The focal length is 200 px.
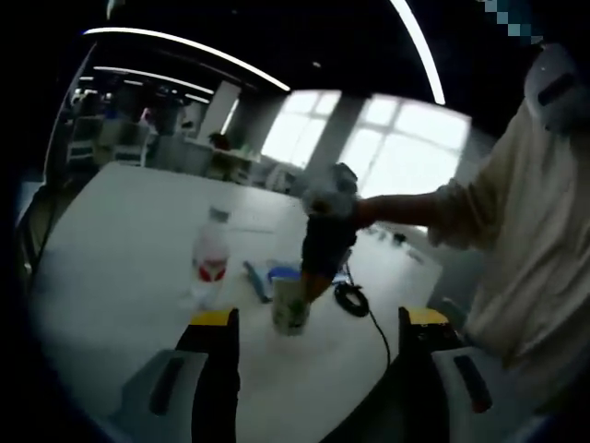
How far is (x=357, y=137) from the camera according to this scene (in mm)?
2870

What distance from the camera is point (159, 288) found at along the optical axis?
251 millimetres

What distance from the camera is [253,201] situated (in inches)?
37.86

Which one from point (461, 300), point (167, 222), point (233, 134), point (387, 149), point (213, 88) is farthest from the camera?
point (233, 134)

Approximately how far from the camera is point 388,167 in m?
2.541

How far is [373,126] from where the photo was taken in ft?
8.805

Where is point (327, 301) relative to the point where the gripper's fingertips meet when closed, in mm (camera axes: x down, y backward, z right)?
(133, -339, 36)

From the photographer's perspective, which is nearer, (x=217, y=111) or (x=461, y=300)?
(x=461, y=300)

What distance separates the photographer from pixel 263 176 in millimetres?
3100

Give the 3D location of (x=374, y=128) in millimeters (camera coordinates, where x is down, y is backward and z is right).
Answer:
(-1537, -2675, 941)

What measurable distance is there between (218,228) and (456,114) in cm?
304.3

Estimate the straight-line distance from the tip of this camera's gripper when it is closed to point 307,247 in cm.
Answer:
17.5

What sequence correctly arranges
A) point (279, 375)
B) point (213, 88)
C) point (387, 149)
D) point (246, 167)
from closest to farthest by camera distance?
point (279, 375), point (387, 149), point (246, 167), point (213, 88)

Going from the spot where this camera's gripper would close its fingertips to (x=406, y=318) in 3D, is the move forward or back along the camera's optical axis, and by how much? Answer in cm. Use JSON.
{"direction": "back", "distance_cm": 3.4}

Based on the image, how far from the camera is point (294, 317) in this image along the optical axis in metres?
0.255

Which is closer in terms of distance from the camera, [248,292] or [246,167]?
[248,292]

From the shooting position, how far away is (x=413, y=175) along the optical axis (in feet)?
7.577

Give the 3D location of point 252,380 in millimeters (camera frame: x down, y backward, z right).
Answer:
(210, -198, -85)

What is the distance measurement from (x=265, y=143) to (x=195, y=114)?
2.454m

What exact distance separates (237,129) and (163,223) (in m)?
6.274

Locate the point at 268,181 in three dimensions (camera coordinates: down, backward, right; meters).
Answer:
(-0.775, -3.168, -0.764)

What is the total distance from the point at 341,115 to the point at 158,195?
3.309 m

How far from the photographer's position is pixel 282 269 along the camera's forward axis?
1.616ft

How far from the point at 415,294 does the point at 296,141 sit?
3714 millimetres

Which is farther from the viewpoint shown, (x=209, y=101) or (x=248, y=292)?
(x=209, y=101)

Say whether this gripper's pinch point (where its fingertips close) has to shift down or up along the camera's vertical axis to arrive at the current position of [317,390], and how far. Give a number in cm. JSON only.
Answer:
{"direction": "down", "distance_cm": 19.5}

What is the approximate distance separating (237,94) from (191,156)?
16.016 ft
